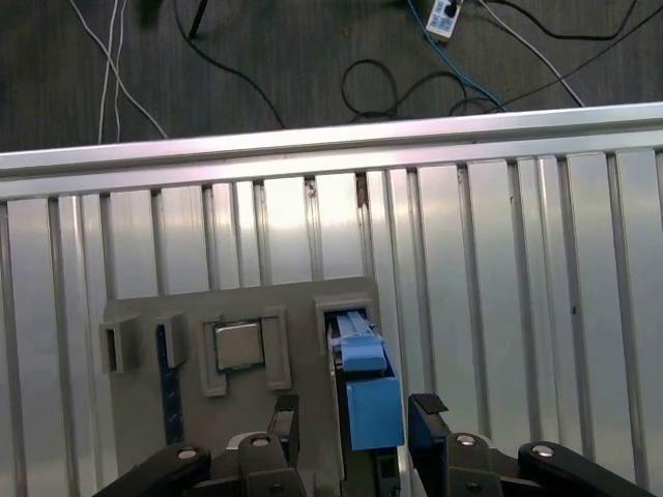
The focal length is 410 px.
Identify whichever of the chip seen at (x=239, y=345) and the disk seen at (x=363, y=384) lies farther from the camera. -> The chip.
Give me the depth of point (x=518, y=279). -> About 0.321 metres.
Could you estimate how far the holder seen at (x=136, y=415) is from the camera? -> About 0.305 metres.
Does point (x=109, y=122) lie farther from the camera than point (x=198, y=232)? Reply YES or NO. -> YES.
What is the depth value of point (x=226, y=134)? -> About 1.163 metres.
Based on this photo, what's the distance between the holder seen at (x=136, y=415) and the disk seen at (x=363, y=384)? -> About 0.227 metres.
